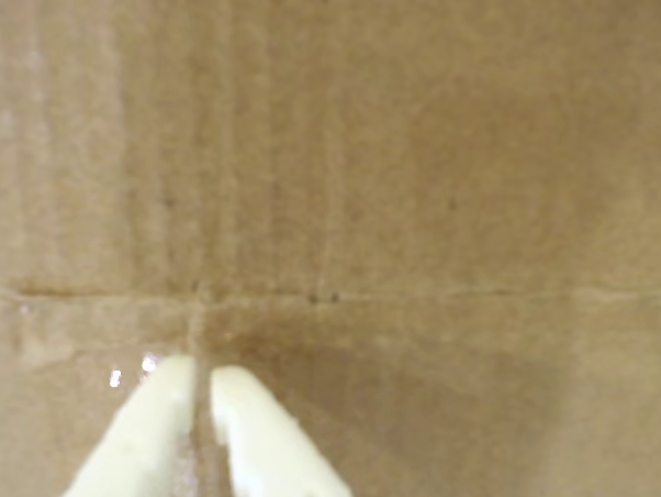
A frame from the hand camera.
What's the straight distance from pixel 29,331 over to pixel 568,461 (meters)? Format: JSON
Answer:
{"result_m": 0.069}
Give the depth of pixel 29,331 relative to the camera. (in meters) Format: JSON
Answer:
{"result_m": 0.115}
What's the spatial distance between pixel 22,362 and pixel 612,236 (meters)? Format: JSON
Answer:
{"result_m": 0.074}
